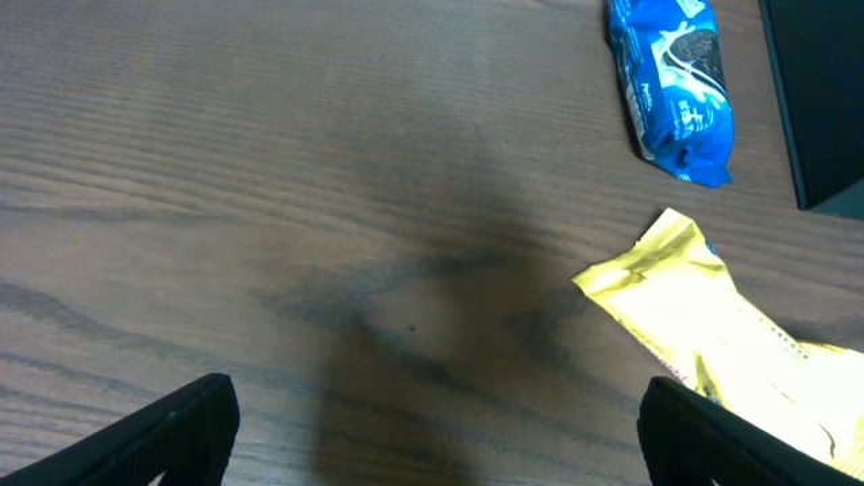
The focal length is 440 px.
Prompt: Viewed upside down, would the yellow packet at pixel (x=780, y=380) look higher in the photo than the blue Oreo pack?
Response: yes

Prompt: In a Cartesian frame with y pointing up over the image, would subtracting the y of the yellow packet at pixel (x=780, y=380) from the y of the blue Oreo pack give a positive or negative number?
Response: positive

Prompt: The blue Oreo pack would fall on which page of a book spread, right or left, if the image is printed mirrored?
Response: left

